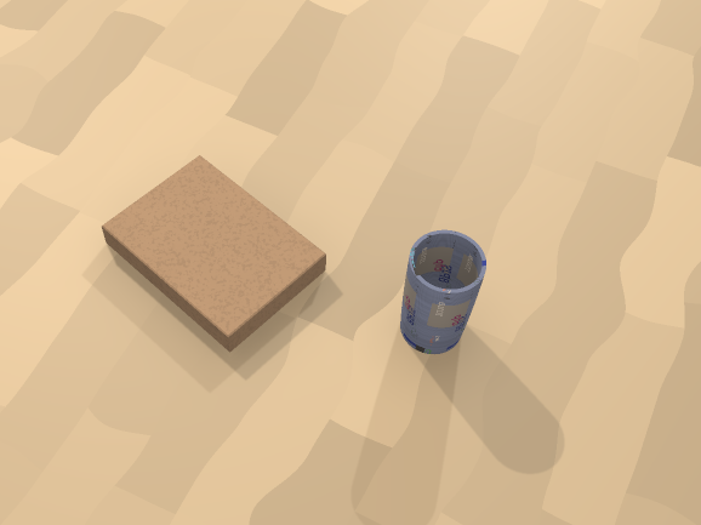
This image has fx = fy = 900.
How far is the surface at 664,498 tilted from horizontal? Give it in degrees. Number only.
0
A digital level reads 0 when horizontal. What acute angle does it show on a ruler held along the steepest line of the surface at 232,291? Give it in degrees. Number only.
0
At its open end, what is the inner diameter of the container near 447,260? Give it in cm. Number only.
3.5
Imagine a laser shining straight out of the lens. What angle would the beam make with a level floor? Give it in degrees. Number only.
55
